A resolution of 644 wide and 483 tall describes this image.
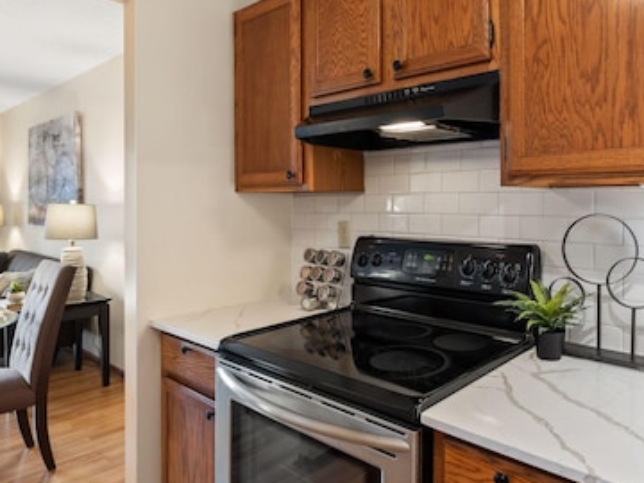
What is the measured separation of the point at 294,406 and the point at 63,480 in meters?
1.93

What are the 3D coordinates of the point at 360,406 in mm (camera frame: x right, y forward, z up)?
(100, 1176, -386)

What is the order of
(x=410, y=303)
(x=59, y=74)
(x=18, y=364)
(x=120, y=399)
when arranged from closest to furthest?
(x=410, y=303)
(x=18, y=364)
(x=120, y=399)
(x=59, y=74)

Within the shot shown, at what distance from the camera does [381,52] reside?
1527 millimetres

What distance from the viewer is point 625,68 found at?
0.96 metres

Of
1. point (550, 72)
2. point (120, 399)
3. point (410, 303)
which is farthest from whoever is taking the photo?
point (120, 399)

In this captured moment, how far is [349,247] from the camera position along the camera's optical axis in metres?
2.14

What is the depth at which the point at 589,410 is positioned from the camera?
0.97m

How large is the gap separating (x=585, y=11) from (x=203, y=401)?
1.65 metres

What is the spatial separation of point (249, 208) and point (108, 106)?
2481 millimetres

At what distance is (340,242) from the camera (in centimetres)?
218

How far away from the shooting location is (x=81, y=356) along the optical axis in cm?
443

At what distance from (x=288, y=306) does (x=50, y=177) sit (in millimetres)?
3918

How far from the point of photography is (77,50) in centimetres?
397

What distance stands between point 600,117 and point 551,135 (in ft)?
0.40

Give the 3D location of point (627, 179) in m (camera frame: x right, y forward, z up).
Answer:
(0.69, 1.00, 0.14)

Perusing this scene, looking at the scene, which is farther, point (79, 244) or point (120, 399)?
point (79, 244)

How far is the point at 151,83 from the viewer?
196 centimetres

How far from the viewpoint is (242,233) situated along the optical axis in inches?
89.0

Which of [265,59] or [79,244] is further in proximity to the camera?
[79,244]

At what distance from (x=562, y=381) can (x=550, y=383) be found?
0.04 metres

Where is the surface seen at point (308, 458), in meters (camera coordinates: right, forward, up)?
(-0.02, 1.35, -0.57)

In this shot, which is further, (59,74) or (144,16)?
(59,74)
